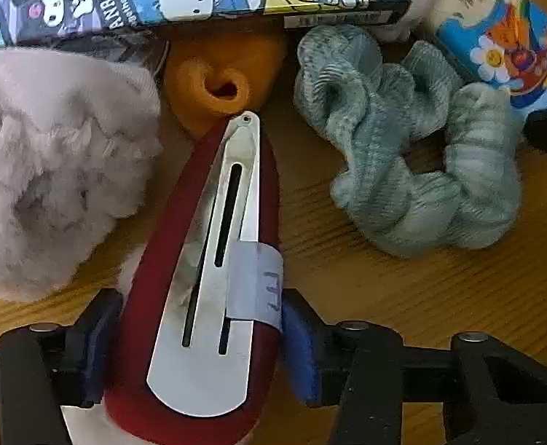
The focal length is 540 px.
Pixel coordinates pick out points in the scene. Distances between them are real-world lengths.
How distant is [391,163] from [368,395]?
85 millimetres

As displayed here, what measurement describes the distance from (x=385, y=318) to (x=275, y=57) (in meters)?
0.092

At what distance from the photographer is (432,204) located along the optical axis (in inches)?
6.15

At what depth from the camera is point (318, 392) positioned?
0.102 metres

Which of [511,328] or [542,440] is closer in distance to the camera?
[542,440]

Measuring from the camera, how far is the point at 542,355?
176 mm

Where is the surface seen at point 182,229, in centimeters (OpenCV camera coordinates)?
(-2.2, 0.2, 13.3)

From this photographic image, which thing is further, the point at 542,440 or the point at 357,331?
the point at 357,331

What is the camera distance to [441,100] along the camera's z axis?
0.557 feet

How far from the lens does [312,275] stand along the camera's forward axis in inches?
7.02

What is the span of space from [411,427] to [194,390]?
0.085 meters

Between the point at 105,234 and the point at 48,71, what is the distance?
0.189 ft

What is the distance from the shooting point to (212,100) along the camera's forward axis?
0.164 m

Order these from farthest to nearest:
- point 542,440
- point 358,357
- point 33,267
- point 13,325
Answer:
point 13,325
point 33,267
point 358,357
point 542,440

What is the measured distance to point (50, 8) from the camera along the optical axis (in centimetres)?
14.3

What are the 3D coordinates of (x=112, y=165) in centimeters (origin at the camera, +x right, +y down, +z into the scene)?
(-4.5, -1.6, 14.7)

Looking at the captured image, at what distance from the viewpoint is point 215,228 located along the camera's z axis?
134 millimetres

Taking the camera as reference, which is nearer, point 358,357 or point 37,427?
point 37,427

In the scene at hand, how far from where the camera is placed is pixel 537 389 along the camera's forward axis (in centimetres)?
8.3

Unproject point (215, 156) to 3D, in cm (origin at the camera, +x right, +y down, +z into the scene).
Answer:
(-1.6, -1.8, 14.7)

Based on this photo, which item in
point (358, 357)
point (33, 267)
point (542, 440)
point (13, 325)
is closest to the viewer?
point (542, 440)

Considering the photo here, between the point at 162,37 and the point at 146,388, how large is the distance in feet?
0.339

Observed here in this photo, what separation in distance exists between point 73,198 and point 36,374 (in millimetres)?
72
